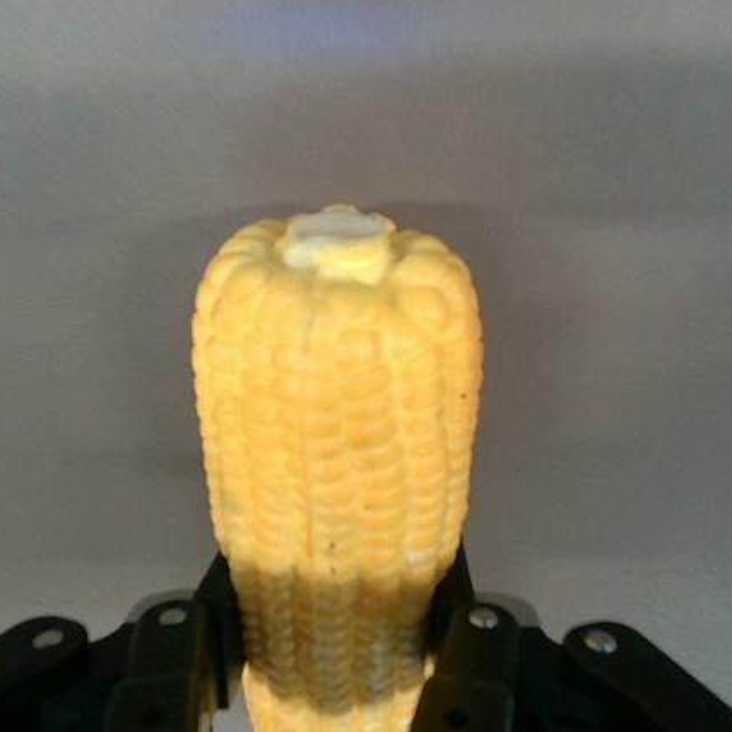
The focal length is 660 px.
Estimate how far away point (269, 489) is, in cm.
10.6
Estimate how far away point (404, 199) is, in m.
0.138
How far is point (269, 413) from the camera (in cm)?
9.9
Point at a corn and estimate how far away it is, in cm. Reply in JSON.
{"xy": [337, 354], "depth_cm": 9.5}
